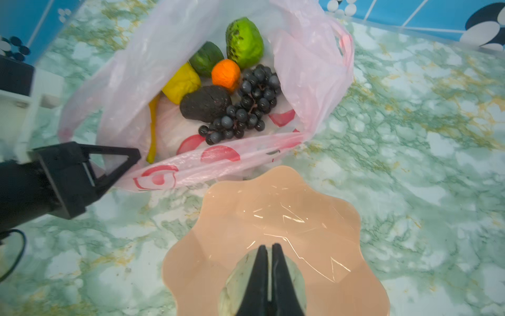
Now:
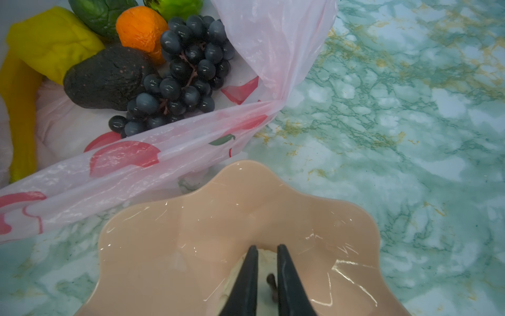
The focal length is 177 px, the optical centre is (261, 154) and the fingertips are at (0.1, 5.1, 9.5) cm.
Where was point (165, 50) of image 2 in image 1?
[241, 90]
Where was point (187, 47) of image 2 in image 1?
[253, 89]
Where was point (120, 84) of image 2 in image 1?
[212, 109]
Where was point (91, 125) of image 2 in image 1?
[185, 128]
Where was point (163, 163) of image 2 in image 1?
[240, 161]
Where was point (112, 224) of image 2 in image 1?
[210, 189]
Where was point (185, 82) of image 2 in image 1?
[248, 110]
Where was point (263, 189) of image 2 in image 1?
[291, 184]
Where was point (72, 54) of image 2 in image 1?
[186, 86]
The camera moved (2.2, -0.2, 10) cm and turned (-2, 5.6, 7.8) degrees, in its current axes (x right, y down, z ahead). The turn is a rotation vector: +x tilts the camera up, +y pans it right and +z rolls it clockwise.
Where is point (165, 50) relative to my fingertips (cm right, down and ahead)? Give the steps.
Same point in image 1: (241, 90)
Lens distortion: small
Without the rotation = (241, 90) rotated by (2, -5.6, -7.8) degrees = (214, 86)
Disparity in x = 214 - 165 = 49 px
Pixels from centre = 214 - 261 = -47 px
Depth = (focal length * move right - pixels from centre * move ahead) / disparity = (177 * 2.2 - (-47) * 10) / 49 = (389.4 - (-470)) / 49 = 859.4 / 49 = 17.5 cm
Right of the camera: about -9.7 cm
Down from the camera: about -9.7 cm
From the fingertips = (right, down, depth) - fingertips = (-9.7, -9.7, 17.5) - (0.1, 5.1, 9.5) = (-9.8, -14.8, 8.0) cm
Between the fingers? no
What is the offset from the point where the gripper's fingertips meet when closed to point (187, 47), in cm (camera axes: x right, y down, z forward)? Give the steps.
Same point in image 1: (253, 89)
Lens distortion: small
Without the rotation = (253, 89) rotated by (2, -5.6, -7.8) degrees = (226, 84)
Disparity in x = 226 - 187 = 39 px
Pixels from centre = 226 - 261 = -35 px
Depth = (focal length * move right - pixels from centre * move ahead) / disparity = (177 * 2.2 - (-35) * 10) / 39 = (389.4 - (-350)) / 39 = 739.4 / 39 = 19.0 cm
Right of the camera: about -8.1 cm
Down from the camera: about -10.9 cm
From the fingertips = (right, down, depth) - fingertips = (-8.1, -10.9, 19.0) - (0.1, 5.1, 9.5) = (-8.2, -16.0, 9.5) cm
Between the fingers? no
